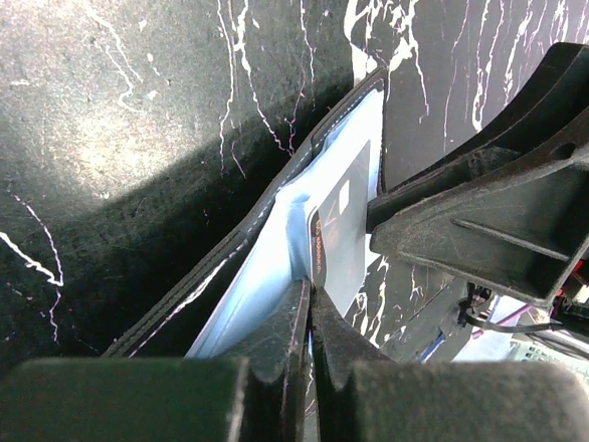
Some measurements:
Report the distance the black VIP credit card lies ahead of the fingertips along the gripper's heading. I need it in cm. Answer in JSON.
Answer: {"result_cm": 2.2}
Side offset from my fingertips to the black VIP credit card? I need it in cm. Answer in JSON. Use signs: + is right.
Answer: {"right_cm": 1.1}
